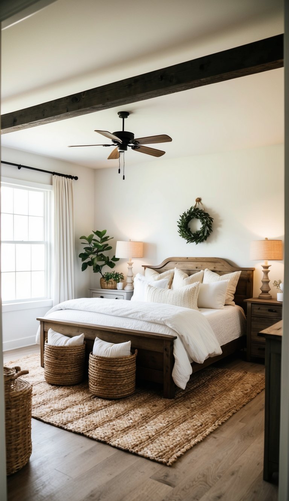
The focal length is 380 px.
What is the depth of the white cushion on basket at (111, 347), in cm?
347.7
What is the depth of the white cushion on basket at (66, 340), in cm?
384.2
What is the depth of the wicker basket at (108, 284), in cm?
621.5
